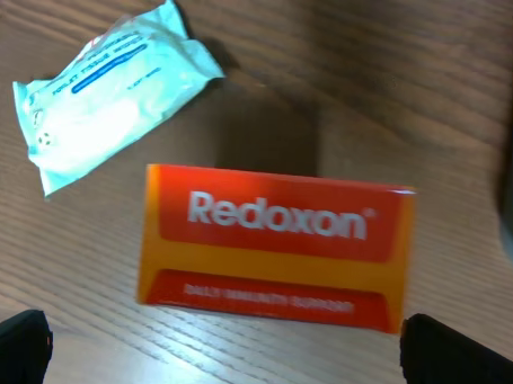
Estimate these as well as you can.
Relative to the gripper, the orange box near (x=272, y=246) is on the right.
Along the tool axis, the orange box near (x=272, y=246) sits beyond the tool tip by 0.8 centimetres.
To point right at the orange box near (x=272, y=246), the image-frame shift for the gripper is up.
